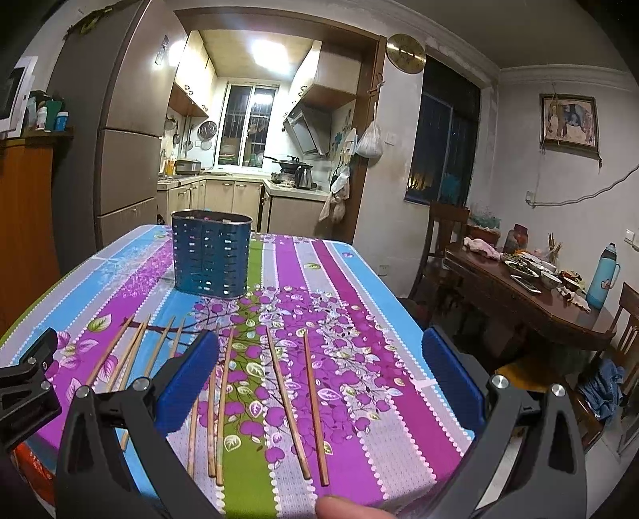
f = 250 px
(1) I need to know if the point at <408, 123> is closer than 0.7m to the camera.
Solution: no
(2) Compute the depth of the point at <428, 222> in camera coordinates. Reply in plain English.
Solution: The camera is 1.86m from the point at <428, 222>.
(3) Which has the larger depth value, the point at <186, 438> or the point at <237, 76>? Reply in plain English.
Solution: I think the point at <237, 76>.
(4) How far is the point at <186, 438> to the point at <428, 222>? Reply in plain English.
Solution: About 2.04m, straight-line.
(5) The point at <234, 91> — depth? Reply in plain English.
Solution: Looks like 2.81m.
